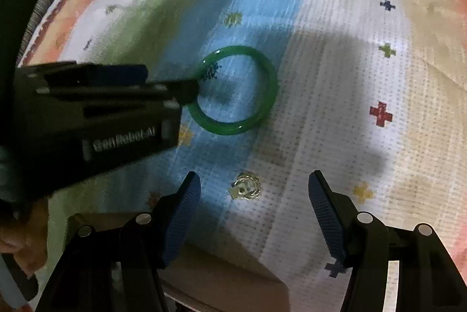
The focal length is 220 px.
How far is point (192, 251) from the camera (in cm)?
12.8
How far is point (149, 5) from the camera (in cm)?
20.9
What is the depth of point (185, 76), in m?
0.175
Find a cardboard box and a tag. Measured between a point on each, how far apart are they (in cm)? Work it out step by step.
Cardboard box: pixel (230, 288), depth ≈ 9.4 cm
Tag: pixel (246, 188), depth ≈ 14.3 cm
Difference across the image ≈ 4.8 cm
Depth difference = 14.3 − 9.4 = 4.9 cm
Total distance = √(difference across the image² + depth difference²) = √(4.8² + 4.9²) = 6.9 cm
